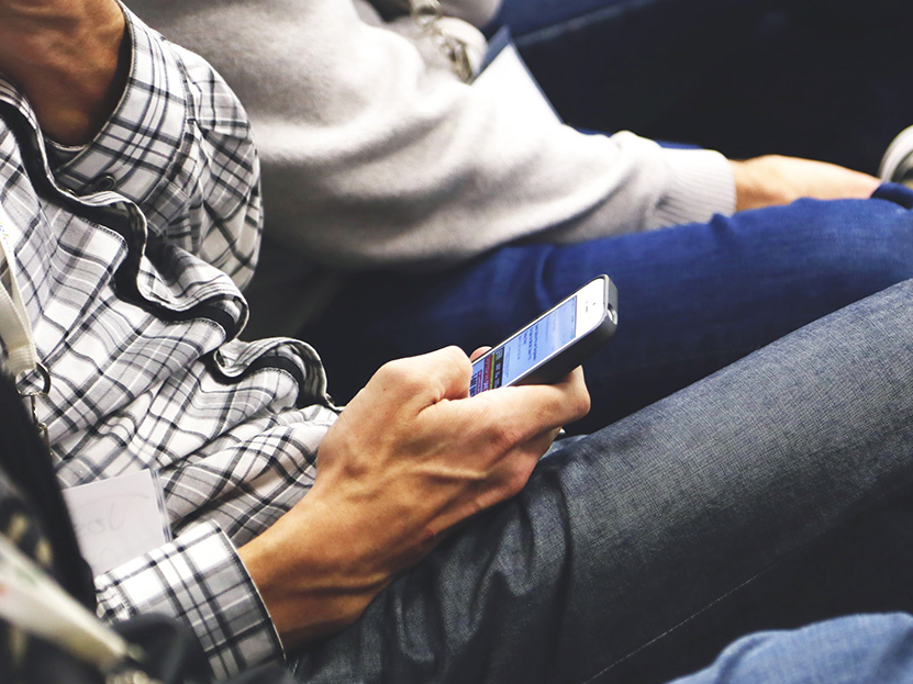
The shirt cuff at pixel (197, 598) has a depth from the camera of 0.70 m.
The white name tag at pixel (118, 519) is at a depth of 0.73 m.
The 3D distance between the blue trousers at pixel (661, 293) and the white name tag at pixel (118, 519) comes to 0.34 m.
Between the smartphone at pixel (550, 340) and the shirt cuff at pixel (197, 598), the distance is 0.21 m.
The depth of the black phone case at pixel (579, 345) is 0.74 m.
